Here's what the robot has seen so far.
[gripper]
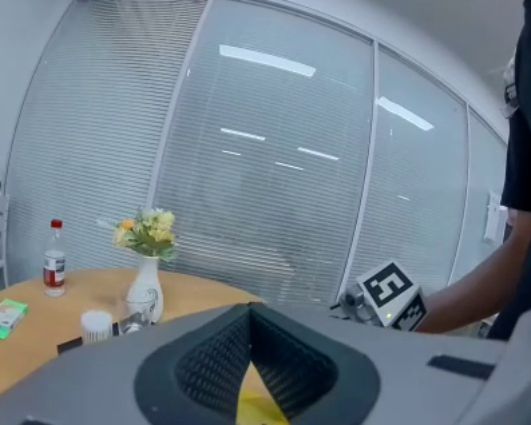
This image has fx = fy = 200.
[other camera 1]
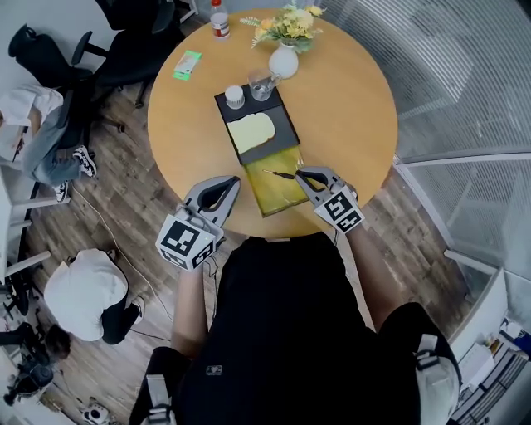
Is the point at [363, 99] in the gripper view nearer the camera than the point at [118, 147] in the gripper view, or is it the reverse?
The point at [118, 147] in the gripper view.
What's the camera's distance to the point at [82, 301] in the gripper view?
42.7 cm.
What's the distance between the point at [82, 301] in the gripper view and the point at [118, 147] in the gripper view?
76.3 cm.
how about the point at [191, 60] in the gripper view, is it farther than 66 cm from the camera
Yes.
